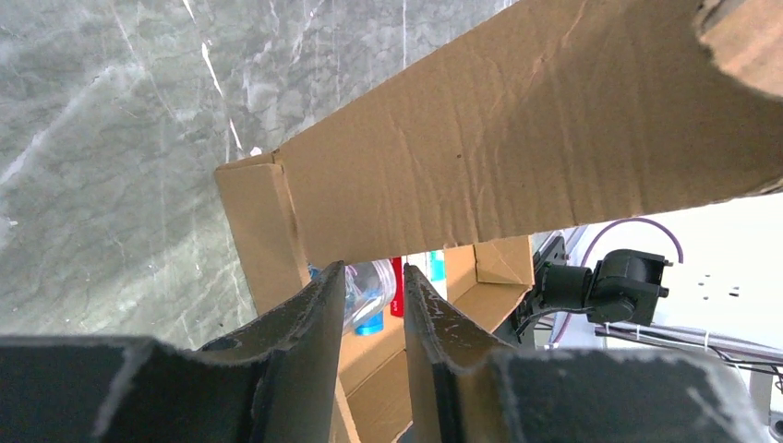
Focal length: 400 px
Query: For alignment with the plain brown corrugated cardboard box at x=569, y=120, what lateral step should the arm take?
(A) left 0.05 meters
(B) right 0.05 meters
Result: B
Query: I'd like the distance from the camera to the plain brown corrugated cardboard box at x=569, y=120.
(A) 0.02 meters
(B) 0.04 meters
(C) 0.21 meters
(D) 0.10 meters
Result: D
